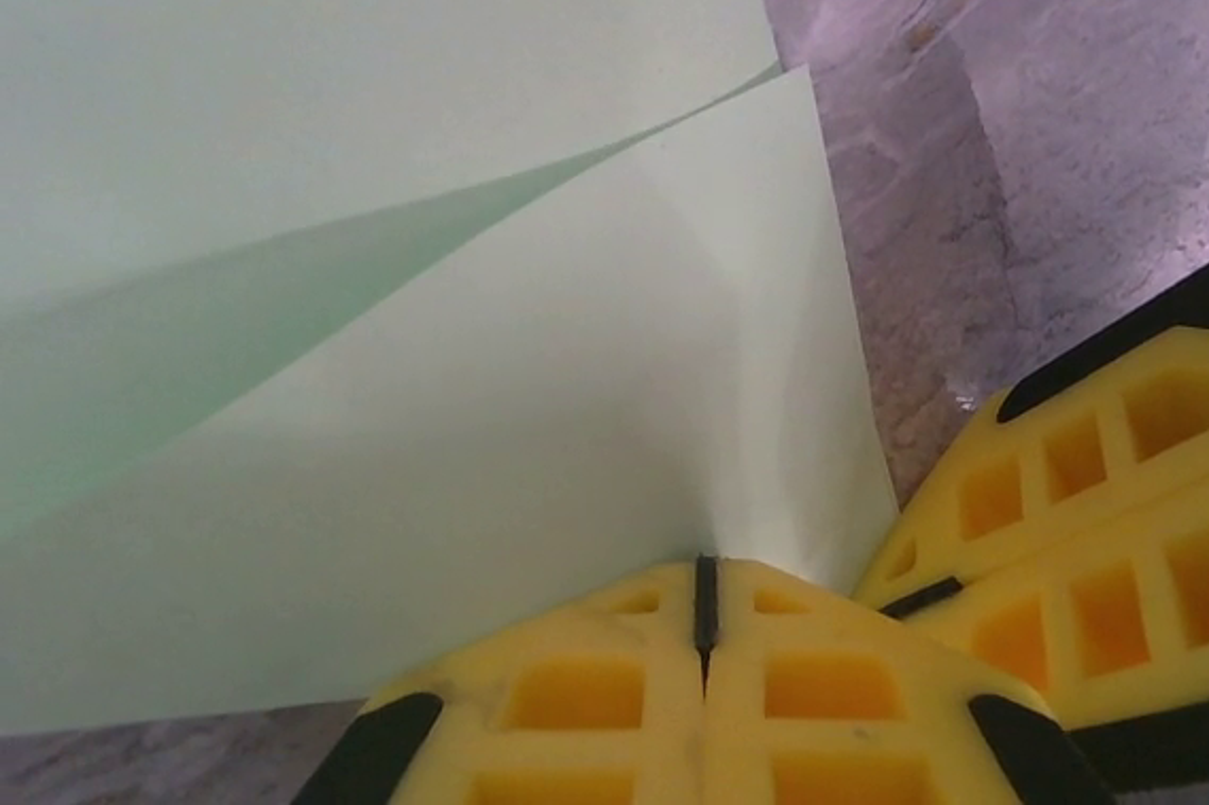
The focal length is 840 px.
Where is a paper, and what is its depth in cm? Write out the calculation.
Position in the image: (621, 385)
Opposite edges: (97, 493), (854, 321)
Apparent span = sqrt((854 - 97)^2 + (493 - 321)^2) = 776 px
Actual span: about 7.5 cm
Depth = focal length * actual span / apparent span = 840 * 7.5 / 776 = 8.1 cm
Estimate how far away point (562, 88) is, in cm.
7.3
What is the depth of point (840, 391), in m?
0.101
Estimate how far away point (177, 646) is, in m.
0.064
